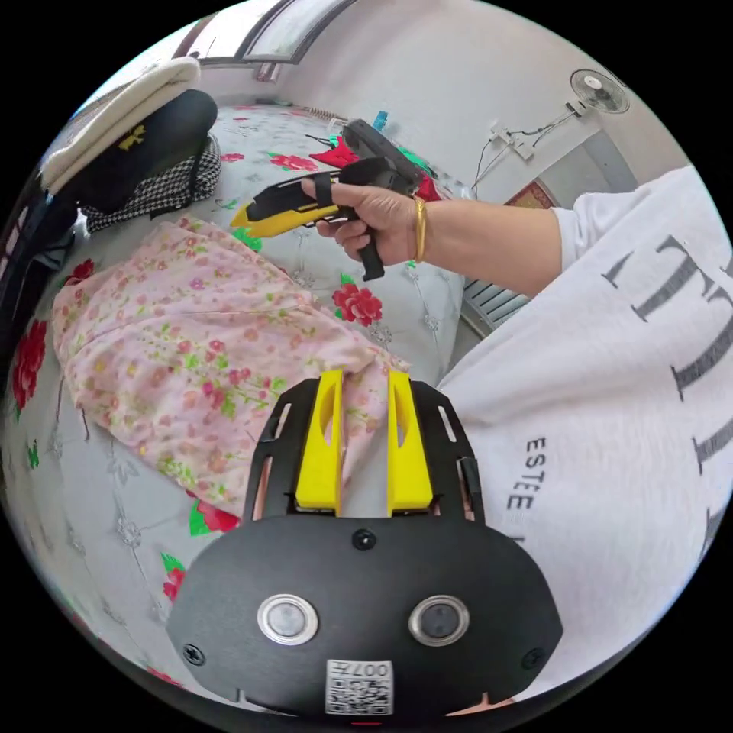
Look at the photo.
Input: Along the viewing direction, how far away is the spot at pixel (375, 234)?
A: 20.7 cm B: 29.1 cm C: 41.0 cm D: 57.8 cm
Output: A
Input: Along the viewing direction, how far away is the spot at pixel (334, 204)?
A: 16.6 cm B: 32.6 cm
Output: A
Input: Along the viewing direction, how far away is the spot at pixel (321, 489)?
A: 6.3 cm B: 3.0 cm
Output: A
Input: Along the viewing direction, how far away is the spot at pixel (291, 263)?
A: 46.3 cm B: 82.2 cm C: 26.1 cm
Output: C
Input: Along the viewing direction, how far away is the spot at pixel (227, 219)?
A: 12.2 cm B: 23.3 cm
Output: B
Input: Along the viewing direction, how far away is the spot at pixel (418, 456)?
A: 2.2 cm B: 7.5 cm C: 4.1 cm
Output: B
